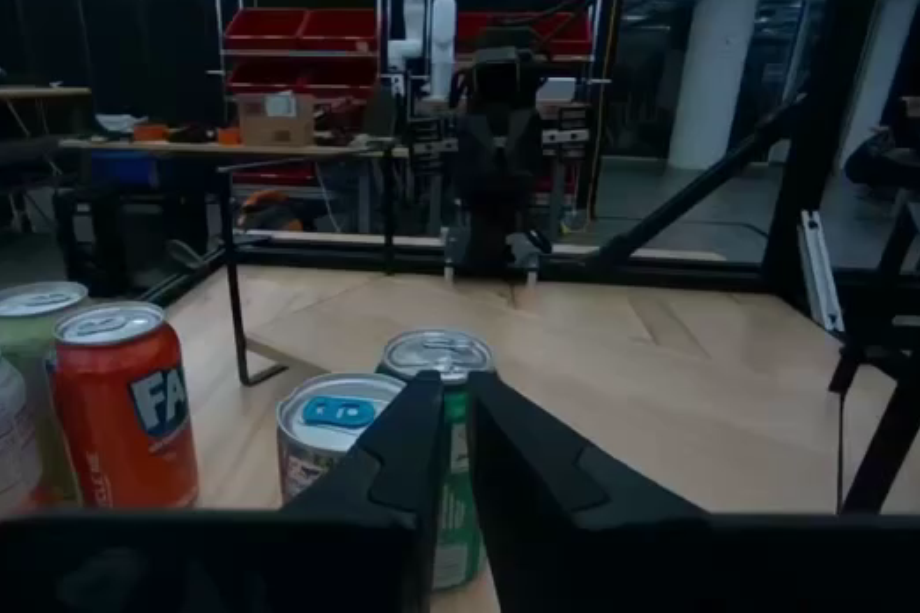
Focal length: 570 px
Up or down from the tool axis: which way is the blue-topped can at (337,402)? down
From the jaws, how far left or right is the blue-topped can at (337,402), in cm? left: 3.6 cm
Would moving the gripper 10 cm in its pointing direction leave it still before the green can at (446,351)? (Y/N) Y
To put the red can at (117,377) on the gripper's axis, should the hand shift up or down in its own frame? down
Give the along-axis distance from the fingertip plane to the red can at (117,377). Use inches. around 6.2 in
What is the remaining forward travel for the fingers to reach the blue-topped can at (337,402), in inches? around 3.5 in
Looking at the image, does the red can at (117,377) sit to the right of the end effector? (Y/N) N
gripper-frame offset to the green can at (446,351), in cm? right: 0.8 cm, then down: 5.8 cm, then forward: 14.7 cm
